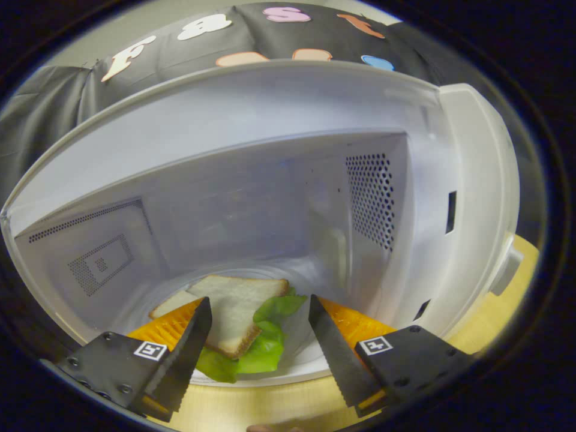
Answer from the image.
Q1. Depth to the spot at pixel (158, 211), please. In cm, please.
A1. 29.3 cm

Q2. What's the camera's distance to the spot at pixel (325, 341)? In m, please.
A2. 0.085 m

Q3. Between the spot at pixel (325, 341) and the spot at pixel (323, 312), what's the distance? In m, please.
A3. 0.023 m

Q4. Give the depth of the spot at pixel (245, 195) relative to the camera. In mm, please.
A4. 318 mm

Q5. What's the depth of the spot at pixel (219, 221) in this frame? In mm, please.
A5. 324 mm

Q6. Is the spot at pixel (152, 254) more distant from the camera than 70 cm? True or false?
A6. false

